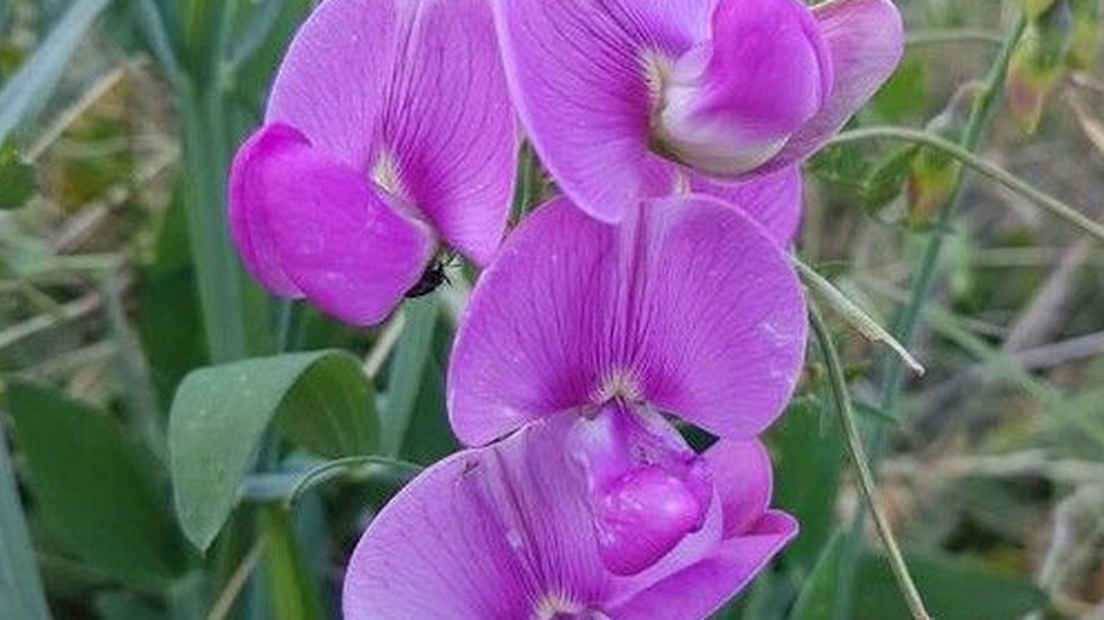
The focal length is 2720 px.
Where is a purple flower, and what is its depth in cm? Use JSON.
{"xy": [556, 585], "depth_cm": 19.6}
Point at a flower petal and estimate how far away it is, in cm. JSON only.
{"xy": [631, 321], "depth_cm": 18.6}
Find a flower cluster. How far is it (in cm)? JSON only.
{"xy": [569, 287], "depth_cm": 18.2}
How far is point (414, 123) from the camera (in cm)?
18.8
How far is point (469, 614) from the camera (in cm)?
19.3
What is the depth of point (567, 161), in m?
0.175
